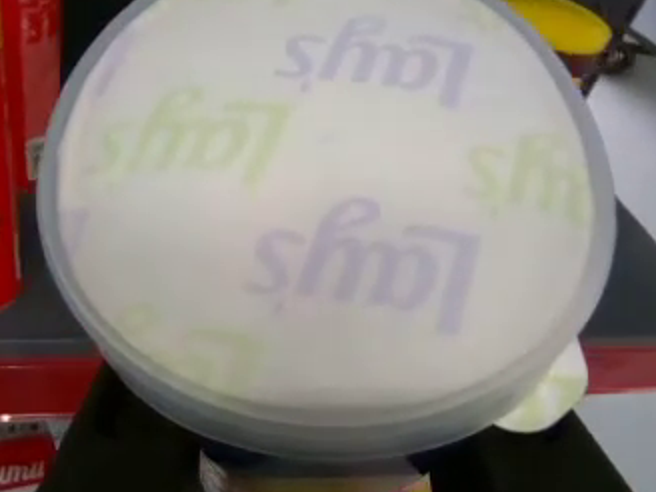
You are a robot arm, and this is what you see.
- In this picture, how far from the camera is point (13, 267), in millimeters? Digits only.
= 367
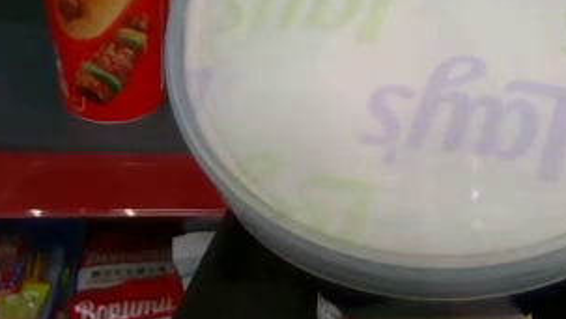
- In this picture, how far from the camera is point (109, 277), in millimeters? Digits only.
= 786
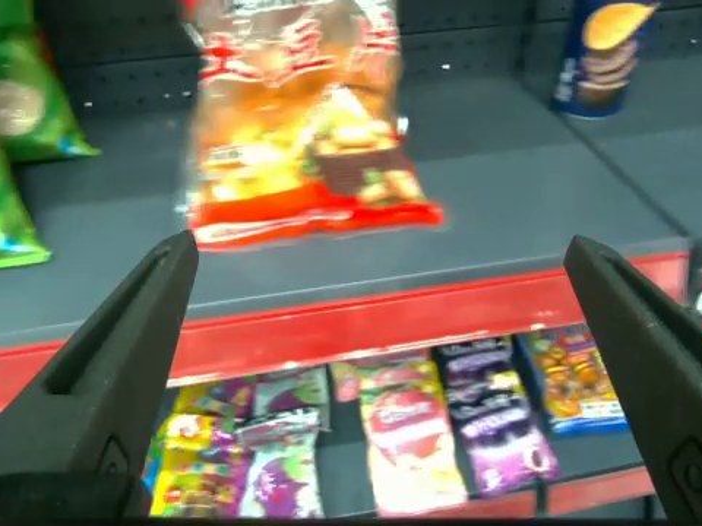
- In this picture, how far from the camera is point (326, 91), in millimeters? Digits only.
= 326
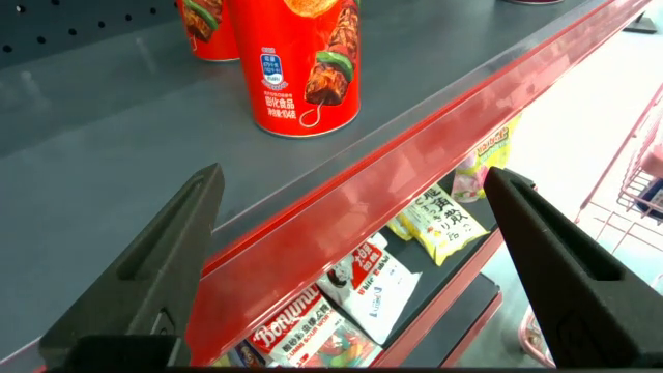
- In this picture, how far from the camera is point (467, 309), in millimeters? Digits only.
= 971
